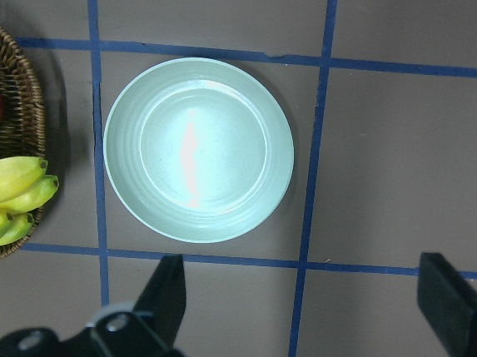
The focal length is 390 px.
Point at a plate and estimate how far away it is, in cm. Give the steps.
Position in the image: (198, 147)
Edge pixels: (104, 150), (293, 150)
Size in the image = 293 - 104 = 189 px
Real size ~ 19.7 cm
Distance from the camera = focal length * real size / size in the image = 390 * 19.7 / 189 = 40.7 cm
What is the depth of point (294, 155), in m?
0.431
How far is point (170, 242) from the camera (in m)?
0.459
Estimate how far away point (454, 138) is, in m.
0.427
